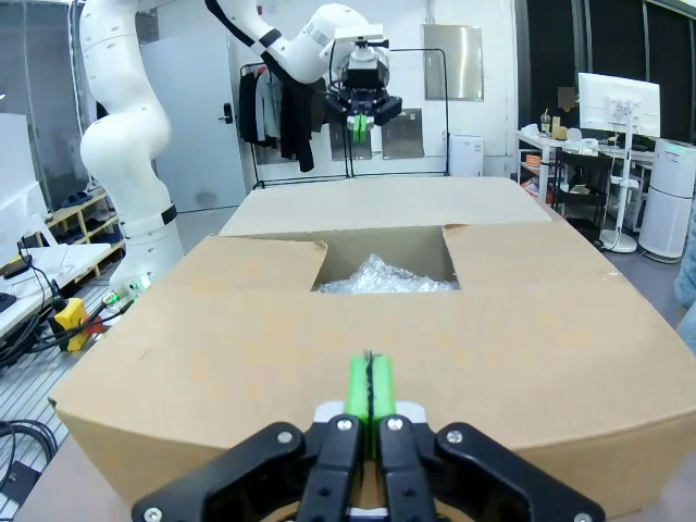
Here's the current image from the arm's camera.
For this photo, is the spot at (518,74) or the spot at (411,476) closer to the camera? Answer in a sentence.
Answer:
The spot at (411,476) is nearer.
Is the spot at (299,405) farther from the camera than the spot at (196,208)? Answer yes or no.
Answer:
No
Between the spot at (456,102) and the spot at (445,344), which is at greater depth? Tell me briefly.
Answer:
the spot at (456,102)
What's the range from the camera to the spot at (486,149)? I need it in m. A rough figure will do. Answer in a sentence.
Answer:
It's 3.4 m away.
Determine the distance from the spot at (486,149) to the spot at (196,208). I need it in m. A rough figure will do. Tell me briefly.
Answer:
roughly 2.7 m
